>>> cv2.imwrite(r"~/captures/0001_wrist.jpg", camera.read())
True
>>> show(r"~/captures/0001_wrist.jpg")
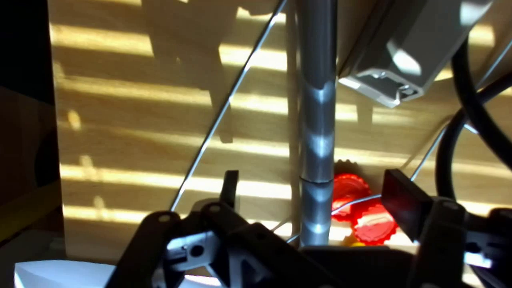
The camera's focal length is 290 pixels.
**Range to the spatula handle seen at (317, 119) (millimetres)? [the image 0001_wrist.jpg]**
146

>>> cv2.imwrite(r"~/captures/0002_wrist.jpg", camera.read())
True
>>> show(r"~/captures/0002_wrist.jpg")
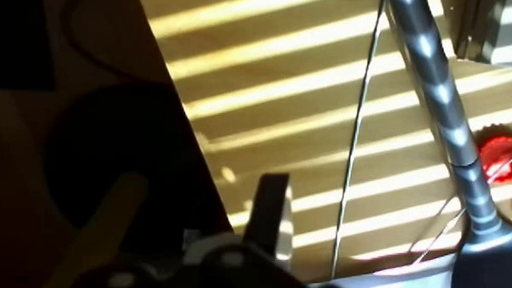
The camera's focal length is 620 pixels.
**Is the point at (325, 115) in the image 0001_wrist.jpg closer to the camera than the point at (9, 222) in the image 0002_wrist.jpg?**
Yes

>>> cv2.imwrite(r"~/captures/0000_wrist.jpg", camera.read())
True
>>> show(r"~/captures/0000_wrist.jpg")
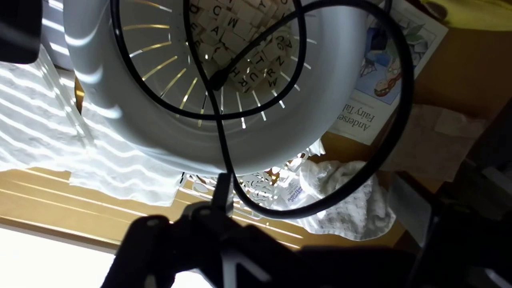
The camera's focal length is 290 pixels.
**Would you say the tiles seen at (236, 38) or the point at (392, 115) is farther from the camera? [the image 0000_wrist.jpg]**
point at (392, 115)

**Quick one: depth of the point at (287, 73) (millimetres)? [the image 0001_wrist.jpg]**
169

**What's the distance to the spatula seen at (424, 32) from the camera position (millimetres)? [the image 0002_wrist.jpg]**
318

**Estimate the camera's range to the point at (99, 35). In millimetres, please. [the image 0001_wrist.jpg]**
163

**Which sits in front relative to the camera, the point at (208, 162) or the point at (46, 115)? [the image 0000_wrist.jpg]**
point at (208, 162)

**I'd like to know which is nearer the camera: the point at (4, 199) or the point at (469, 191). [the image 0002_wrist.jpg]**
point at (469, 191)

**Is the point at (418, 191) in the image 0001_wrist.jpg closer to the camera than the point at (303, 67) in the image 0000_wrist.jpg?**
Yes

